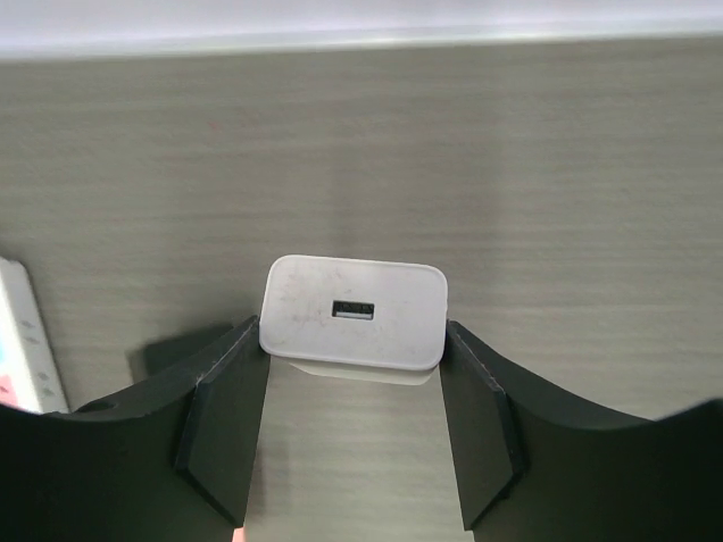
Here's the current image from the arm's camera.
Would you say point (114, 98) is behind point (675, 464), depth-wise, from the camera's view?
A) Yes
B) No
A)

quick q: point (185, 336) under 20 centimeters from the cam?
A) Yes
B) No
B)

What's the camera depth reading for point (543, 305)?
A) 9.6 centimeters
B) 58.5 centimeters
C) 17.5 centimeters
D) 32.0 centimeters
D)

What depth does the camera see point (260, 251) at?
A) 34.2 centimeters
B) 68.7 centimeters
A)

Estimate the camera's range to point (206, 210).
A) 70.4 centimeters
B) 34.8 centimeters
B)

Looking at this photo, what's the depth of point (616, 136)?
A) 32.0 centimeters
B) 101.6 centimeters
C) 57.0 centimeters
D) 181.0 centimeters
A)

